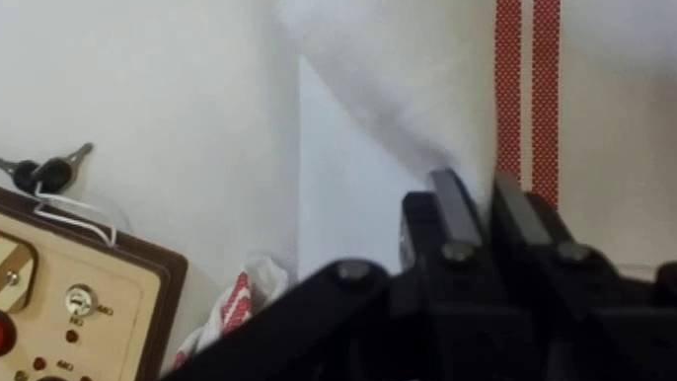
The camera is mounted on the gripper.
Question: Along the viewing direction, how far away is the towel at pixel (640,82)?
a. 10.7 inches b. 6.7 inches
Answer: a.

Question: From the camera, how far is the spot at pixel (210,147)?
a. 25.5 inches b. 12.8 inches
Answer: b.

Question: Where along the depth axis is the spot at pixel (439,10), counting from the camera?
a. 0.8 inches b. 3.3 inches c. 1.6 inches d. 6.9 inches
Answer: d.

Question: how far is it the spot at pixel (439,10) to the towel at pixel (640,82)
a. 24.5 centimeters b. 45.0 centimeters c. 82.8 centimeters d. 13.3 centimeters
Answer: d.

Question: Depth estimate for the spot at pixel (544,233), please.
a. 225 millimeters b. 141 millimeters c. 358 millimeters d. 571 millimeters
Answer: b.

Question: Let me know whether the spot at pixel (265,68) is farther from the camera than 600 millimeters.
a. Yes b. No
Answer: b.

